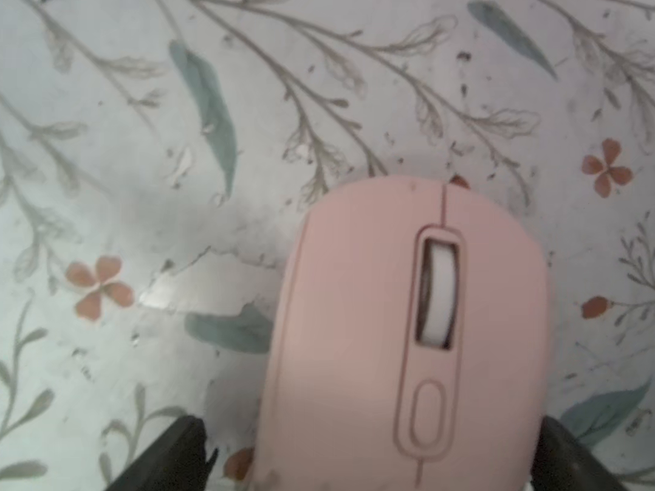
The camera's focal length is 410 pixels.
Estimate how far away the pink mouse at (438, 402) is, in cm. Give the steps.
Actual size ≈ 5.3 cm
Opposite edges: (268, 367), (539, 424)
Size in the image = √((539 - 268)² + (424 - 367)²) = 277 px
Distance = focal length × actual size / size in the image = 410 × 5.3 / 277 = 7.8 cm
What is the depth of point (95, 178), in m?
0.10
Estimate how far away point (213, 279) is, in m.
0.10
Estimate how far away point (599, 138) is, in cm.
11.2
